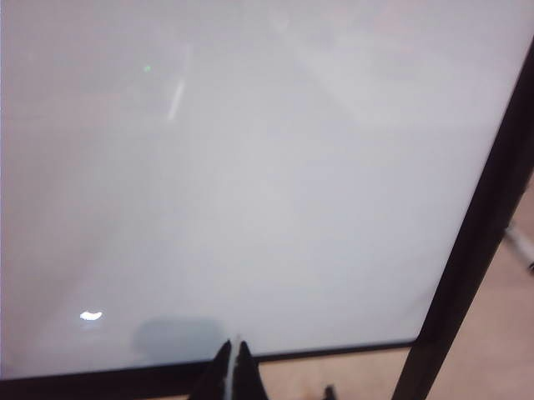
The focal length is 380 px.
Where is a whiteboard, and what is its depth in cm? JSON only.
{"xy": [249, 166], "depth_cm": 29.9}
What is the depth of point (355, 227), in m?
0.347
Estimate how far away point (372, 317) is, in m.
0.423
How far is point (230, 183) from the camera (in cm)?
30.5
